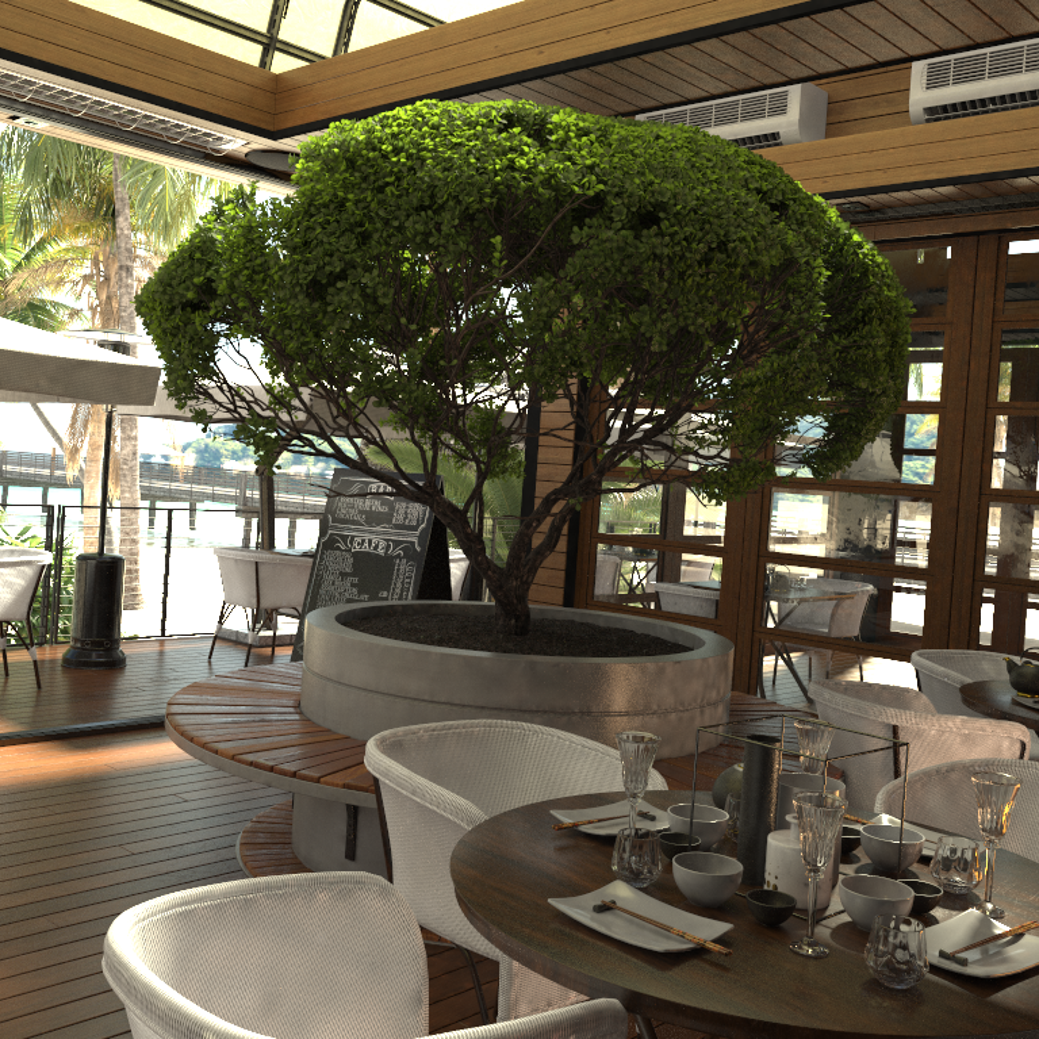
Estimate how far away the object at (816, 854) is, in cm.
179.8
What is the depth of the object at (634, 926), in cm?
182.6
